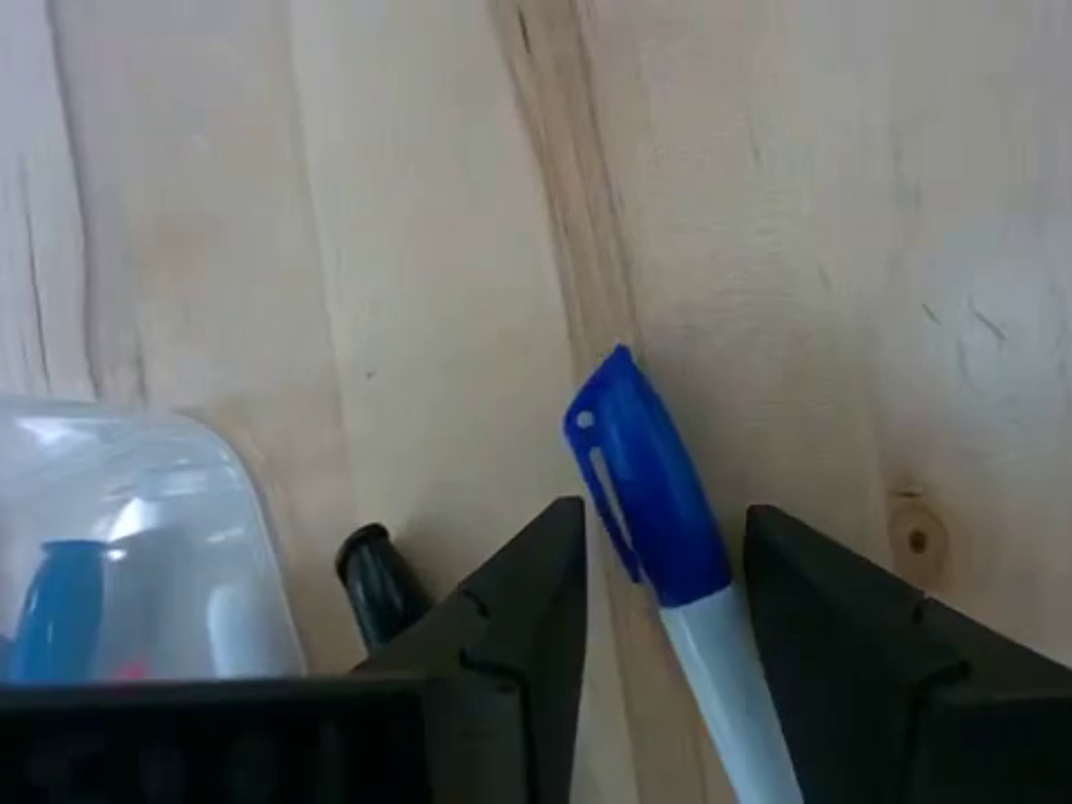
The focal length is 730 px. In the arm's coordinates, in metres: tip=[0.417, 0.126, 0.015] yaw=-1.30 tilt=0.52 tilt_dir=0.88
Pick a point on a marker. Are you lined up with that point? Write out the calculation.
Marker: at (648, 525)
Where the gripper would land: (675, 534)
Offset right in the picture ≈ -0.001 m
Offset up in the picture ≈ 0.002 m
Picture right, in the arm's axes = (cos(yaw), sin(yaw)) = (cos(-1.30), sin(-1.30)) = (0.267, -0.964)
Picture up, in the arm's axes = (-sin(yaw), cos(yaw)) = (0.964, 0.267)
Move = offset right * picture right + offset up * picture up = -0.001 * (0.267, -0.964) + 0.002 * (0.964, 0.267) = (0.002, 0.001) m
Goal = tip + move = (0.417, 0.126) + (0.002, 0.001) = (0.419, 0.127) m
Length of the move = sqrt(0.002^2 + 0.001^2) = 0.002 m
Lined up (within 0.02 m)? 0.002 < 0.02, so yes
